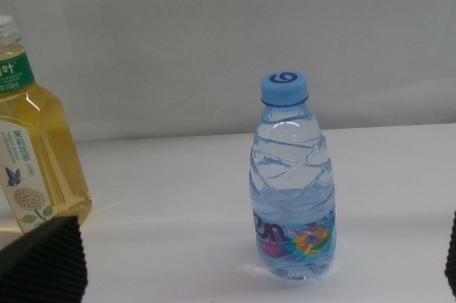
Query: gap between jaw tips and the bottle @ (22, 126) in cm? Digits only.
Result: 32.3
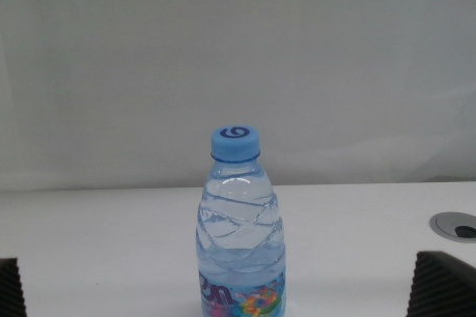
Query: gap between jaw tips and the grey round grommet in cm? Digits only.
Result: 44.8
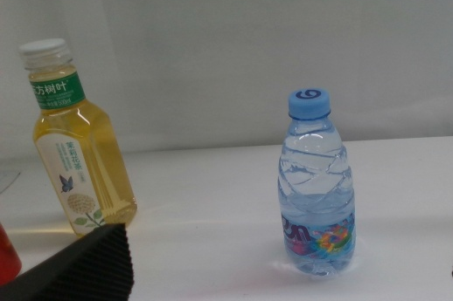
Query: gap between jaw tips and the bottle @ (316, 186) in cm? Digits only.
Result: 18.9
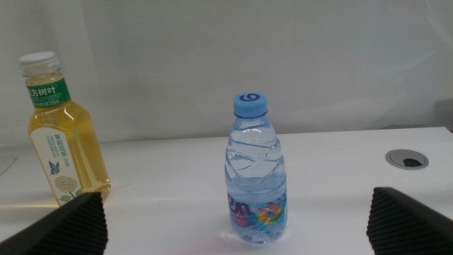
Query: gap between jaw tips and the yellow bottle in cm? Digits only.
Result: 32.3
